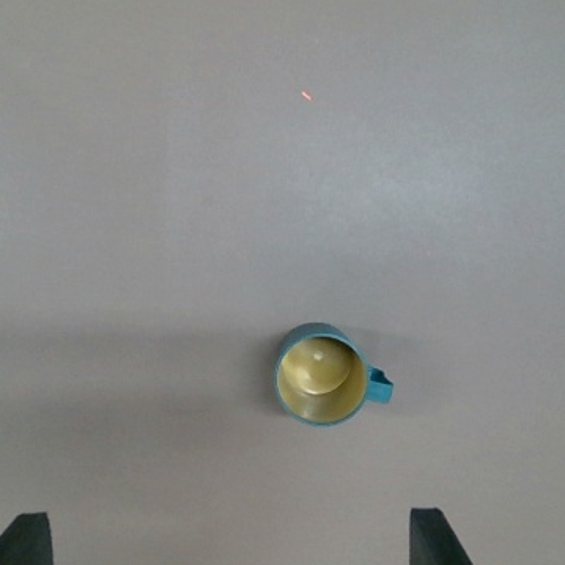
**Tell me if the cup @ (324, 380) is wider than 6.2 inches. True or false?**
False

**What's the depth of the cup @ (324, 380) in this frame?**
23.7 inches

